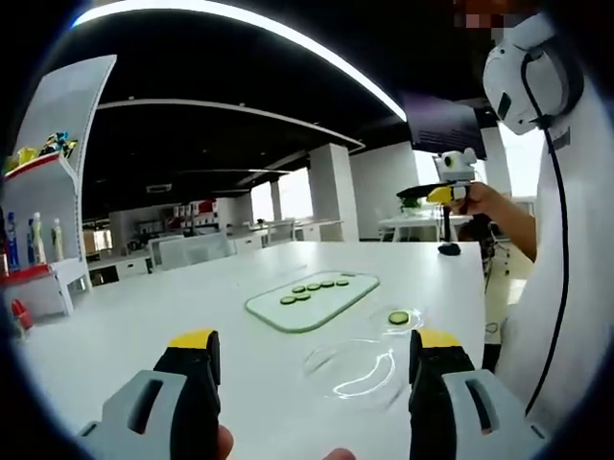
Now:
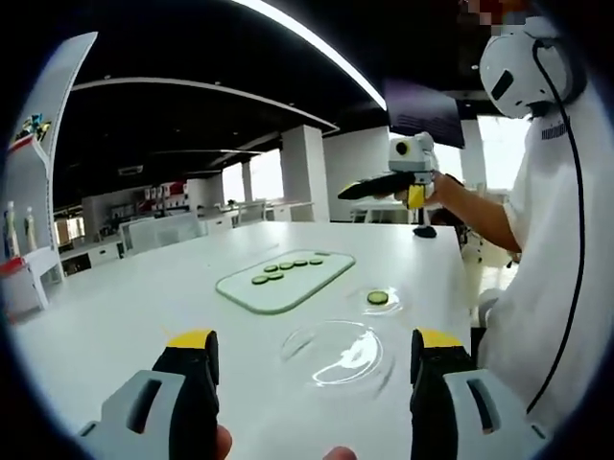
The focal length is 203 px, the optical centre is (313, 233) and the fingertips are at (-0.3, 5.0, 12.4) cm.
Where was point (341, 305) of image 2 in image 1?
[363, 325]
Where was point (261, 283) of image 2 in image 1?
[289, 303]
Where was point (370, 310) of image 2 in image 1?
[391, 330]
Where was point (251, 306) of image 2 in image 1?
[279, 325]
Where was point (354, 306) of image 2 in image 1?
[376, 325]
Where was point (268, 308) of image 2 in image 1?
[295, 327]
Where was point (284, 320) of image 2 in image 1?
[309, 338]
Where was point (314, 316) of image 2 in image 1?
[337, 335]
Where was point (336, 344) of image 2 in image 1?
[356, 360]
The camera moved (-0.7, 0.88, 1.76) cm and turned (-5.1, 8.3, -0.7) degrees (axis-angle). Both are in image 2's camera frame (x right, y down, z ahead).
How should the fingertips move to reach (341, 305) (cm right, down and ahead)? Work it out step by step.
Match in image 1: (363, 325)
Lens distortion: too large to triangulate
Depth by eye ≈ 28.7 cm
Right of the camera ≈ 4.1 cm
Down from the camera ≈ 10.7 cm
Offset = (right, down, depth) - fingertips = (4.1, 10.7, 28.7) - (-0.3, 5.0, 12.4) = (4.4, 5.7, 16.3) cm
Would closing now pinch that exact spot? no
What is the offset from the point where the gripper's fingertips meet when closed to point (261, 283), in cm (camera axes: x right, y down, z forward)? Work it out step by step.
Match in image 1: (289, 303)
Lens distortion: small
With the camera's turn undone = (289, 303) rotated by (5.1, -8.3, 0.7) degrees = (259, 284)
Disparity in x = 259 - 261 = -2 px, too small to triangulate
Depth by eye ≈ 36.8 cm
Right of the camera ≈ -9.8 cm
Down from the camera ≈ 9.5 cm
Offset = (right, down, depth) - fingertips = (-9.8, 9.5, 36.8) - (-0.3, 5.0, 12.4) = (-9.5, 4.5, 24.4) cm
Would closing now pinch that exact spot? no
